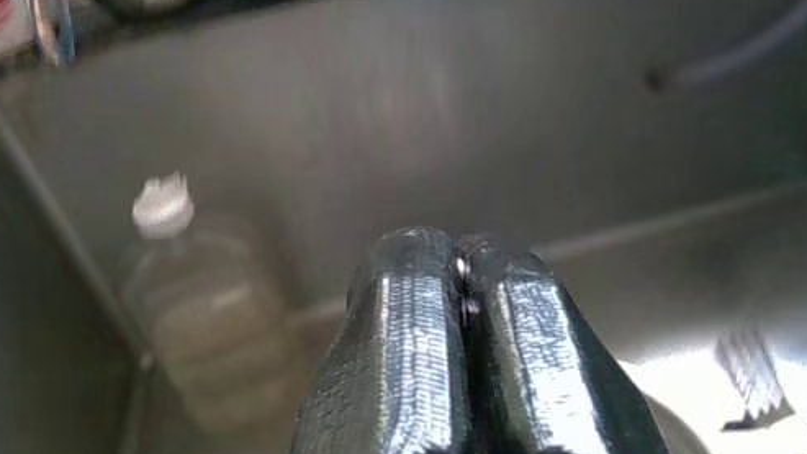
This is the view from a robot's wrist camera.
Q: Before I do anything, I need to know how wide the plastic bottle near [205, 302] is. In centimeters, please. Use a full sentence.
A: Side to side, the width of the plastic bottle near [205, 302] is about 7.2 centimeters.
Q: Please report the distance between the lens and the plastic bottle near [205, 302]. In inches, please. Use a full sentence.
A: In this image, the depth of the plastic bottle near [205, 302] is roughly 13.7 inches.
